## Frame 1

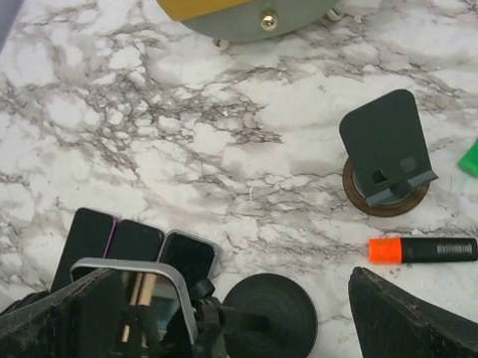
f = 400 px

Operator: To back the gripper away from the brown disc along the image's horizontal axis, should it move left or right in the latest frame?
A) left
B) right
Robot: A) left
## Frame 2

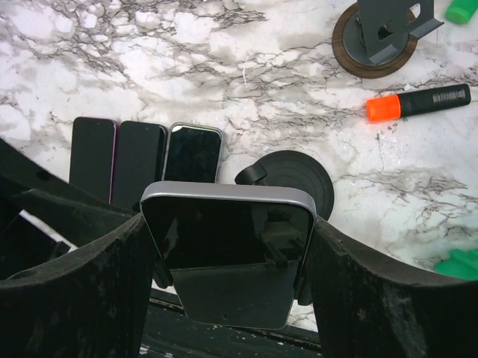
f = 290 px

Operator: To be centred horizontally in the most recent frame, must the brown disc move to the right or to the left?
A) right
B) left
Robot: B) left
